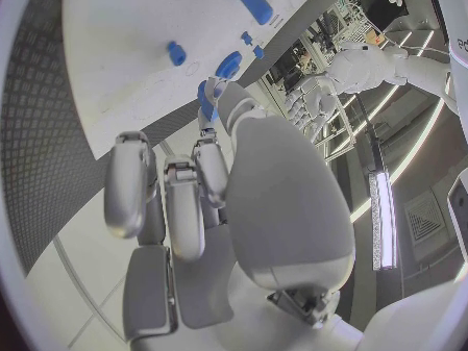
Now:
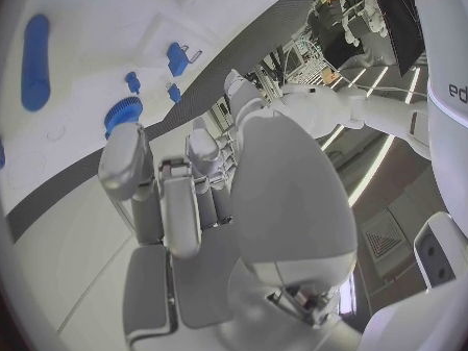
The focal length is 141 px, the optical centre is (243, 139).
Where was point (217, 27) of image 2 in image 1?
[295, 2]
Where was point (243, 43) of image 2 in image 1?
[303, 12]
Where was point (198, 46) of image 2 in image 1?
[282, 15]
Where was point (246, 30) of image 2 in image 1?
[307, 2]
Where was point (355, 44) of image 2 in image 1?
[398, 4]
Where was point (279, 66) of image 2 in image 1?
[325, 30]
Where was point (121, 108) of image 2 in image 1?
[230, 60]
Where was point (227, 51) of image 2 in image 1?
[292, 19]
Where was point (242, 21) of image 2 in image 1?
out of view
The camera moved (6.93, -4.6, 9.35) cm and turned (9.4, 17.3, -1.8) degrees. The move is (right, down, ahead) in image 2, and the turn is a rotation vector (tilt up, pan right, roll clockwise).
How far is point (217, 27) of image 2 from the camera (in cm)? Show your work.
Match in image 1: (295, 2)
Lens distortion: too large to triangulate
Estimated depth ≈ 17.1 cm
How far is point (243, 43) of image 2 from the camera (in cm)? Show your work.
Match in image 1: (303, 12)
Lens distortion: too large to triangulate
Estimated depth ≈ 30.5 cm
